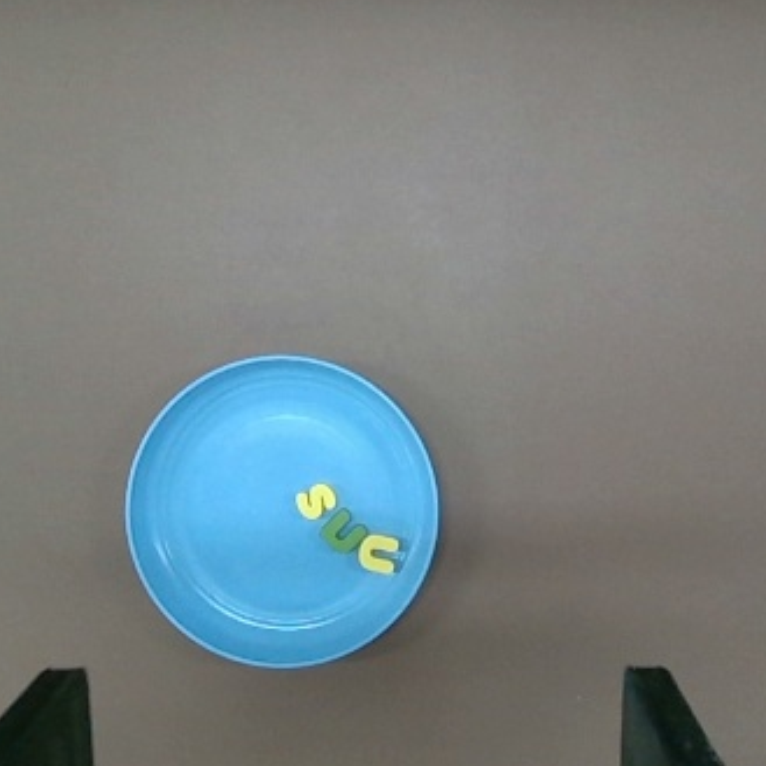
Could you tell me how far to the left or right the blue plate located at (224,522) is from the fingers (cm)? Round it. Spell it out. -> twelve centimetres left
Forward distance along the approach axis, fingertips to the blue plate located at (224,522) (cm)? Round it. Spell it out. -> forty-two centimetres
